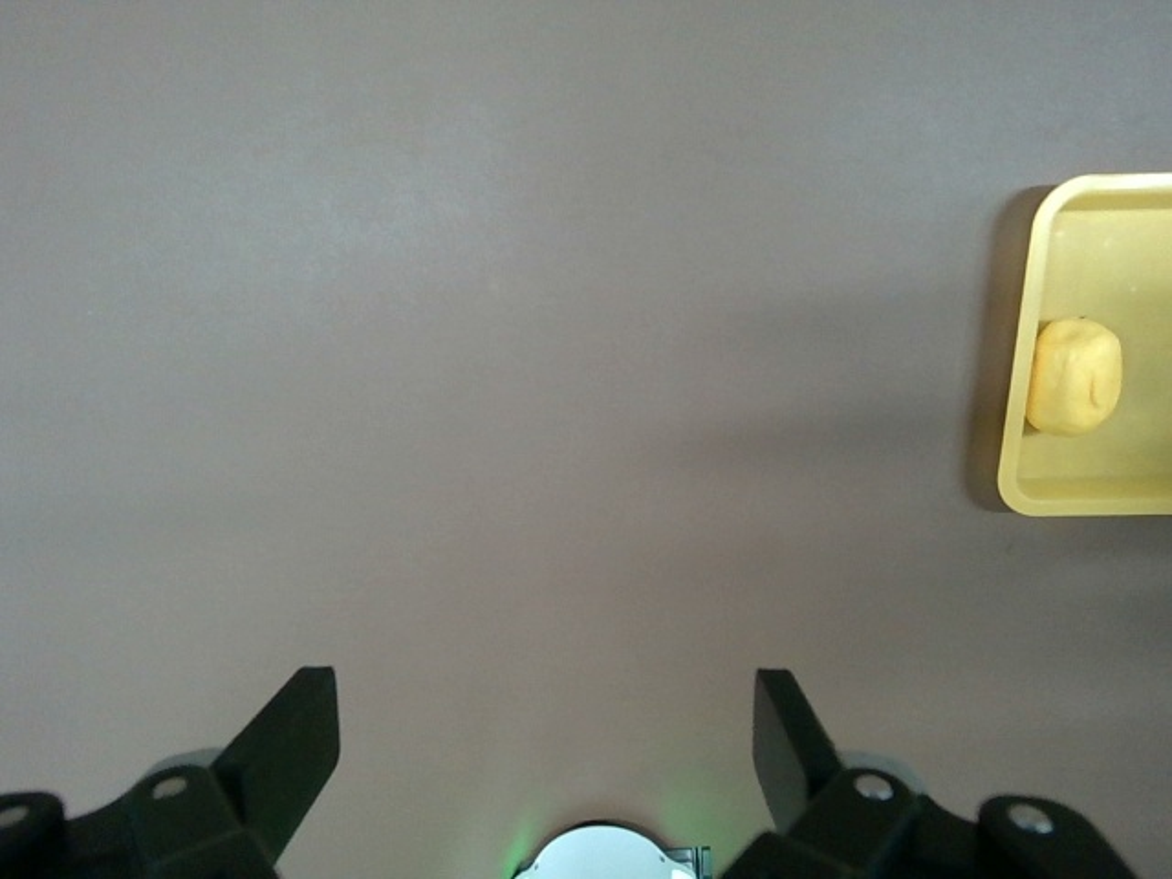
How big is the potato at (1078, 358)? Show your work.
Real size ≈ 8.8 cm
Edge pixels: (1069, 434), (1084, 318)
Size in pixels = sqrt((1084 - 1069)^2 + (434 - 318)^2) = 117 px
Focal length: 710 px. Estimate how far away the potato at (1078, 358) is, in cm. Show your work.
Depth = focal length * real size / size in pixels = 710 * 8.8 / 117 = 53.4 cm
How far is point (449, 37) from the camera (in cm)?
51.7
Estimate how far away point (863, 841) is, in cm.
9.3
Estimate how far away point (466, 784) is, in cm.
67.5
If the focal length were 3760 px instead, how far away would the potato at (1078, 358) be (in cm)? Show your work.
Depth = focal length * real size / size in pixels = 3760 * 8.8 / 117 = 282.8 cm
